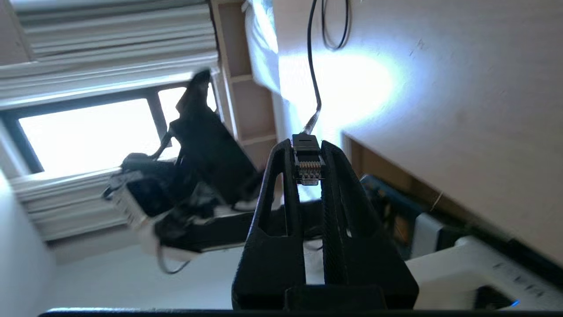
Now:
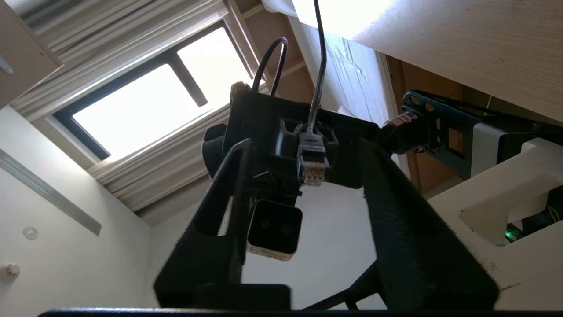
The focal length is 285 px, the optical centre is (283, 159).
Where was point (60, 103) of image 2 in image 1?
[13, 102]
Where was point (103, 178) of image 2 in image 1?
[25, 194]
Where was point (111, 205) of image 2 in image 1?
[22, 228]
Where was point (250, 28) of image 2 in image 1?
[235, 92]
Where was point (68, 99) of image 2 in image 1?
[24, 101]
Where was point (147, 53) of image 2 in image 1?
[128, 84]
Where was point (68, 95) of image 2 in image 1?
[26, 97]
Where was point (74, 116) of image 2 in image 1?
[20, 120]
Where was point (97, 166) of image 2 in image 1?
[23, 179]
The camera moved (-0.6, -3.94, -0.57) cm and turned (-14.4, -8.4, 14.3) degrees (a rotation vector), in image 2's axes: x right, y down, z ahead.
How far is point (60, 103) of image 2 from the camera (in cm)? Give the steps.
In image 1: (13, 102)
Lens distortion: small
Without the rotation = (13, 102) rotated by (14.4, 8.4, -14.3) degrees = (59, 96)
Disparity in y = 96 − 103 = -7 px, too small to triangulate
Estimated depth ≈ 226.6 cm
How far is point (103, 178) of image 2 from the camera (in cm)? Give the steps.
In image 1: (25, 194)
Lens distortion: small
Without the rotation = (25, 194) rotated by (14.4, 8.4, -14.3) degrees = (103, 173)
Disparity in y = 173 − 178 = -5 px, too small to triangulate
Estimated depth ≈ 269.2 cm
